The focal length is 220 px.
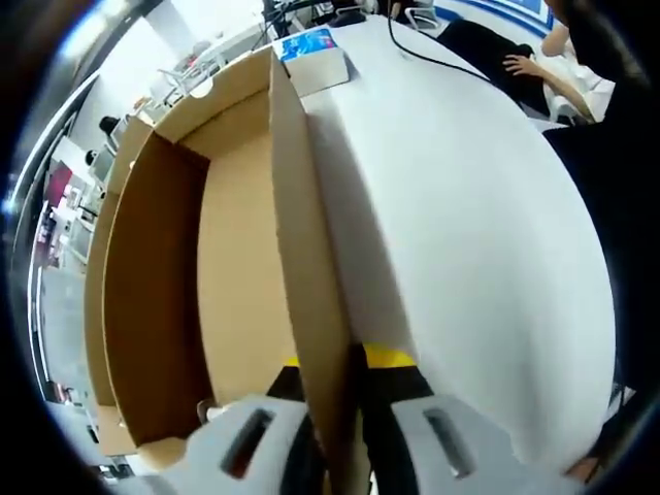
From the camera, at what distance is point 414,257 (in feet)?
0.44

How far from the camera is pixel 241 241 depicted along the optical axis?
160 millimetres

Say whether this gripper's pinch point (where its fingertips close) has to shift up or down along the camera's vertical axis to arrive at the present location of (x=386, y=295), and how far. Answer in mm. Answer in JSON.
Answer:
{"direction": "up", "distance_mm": 23}

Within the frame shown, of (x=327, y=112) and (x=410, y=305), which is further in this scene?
(x=327, y=112)

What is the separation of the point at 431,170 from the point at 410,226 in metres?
0.05

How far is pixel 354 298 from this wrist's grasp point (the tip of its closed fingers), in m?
0.02

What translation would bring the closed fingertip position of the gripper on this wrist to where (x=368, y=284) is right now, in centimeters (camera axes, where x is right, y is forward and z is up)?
(1.7, 1.2, 2.9)

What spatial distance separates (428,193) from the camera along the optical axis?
145mm

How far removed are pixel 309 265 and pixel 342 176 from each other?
98 millimetres

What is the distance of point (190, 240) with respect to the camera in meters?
0.18

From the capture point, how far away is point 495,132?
14.8cm

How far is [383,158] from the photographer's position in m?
0.16

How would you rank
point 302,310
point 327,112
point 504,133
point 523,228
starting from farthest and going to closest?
point 327,112 > point 504,133 > point 523,228 > point 302,310

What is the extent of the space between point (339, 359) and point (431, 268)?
7.9cm

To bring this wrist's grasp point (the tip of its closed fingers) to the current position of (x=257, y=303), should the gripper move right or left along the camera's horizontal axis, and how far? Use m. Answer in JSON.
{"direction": "left", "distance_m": 0.060}

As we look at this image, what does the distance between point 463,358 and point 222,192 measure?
24.0cm

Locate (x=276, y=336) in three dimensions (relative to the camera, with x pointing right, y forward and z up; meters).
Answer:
(-0.046, 0.134, -0.058)

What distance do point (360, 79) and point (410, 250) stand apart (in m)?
0.22

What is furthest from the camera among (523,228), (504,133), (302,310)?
(504,133)

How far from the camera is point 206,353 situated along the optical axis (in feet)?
0.46

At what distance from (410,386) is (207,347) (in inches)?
6.40

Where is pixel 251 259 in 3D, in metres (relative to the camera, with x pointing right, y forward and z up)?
(-0.071, 0.153, -0.007)

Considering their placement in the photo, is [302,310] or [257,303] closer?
[302,310]

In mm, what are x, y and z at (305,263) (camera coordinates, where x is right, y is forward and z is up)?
(-16, 87, -5)

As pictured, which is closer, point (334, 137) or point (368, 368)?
point (368, 368)

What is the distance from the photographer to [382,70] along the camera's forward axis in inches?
8.09

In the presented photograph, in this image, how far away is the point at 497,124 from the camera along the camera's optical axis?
0.15 meters
